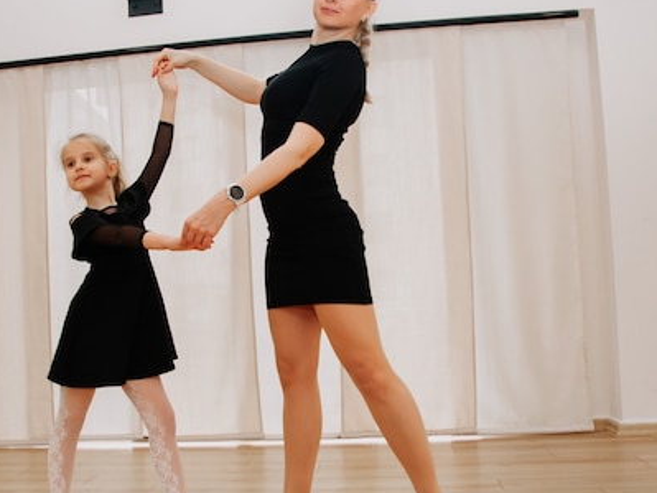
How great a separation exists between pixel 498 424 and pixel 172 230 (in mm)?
1920

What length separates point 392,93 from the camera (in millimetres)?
3865

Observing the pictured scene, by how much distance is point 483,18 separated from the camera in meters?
3.84

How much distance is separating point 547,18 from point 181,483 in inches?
119

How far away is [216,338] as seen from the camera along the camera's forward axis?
3.74 meters

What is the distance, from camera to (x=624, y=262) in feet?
12.3

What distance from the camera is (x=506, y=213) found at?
3812mm

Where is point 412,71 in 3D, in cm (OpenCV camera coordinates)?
(43, -89, 387)

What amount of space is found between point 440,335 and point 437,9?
1.67 meters

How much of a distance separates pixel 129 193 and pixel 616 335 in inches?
106

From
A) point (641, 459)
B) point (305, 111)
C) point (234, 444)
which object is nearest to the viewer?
point (305, 111)

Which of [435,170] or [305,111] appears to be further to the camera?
[435,170]

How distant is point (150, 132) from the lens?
12.7 ft

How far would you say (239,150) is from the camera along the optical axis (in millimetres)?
3835

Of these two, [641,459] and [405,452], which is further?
[641,459]

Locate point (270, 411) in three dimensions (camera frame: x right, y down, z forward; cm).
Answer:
(-30, 86, 380)

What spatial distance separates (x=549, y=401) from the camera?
12.2ft

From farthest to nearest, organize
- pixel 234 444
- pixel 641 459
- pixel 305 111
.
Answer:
pixel 234 444
pixel 641 459
pixel 305 111

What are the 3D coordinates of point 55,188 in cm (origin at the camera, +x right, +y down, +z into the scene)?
(-149, -32, 394)

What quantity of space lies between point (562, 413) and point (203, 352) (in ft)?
5.93

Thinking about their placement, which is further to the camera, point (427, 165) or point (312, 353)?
point (427, 165)

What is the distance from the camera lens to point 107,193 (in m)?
2.04

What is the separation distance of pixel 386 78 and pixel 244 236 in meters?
1.09
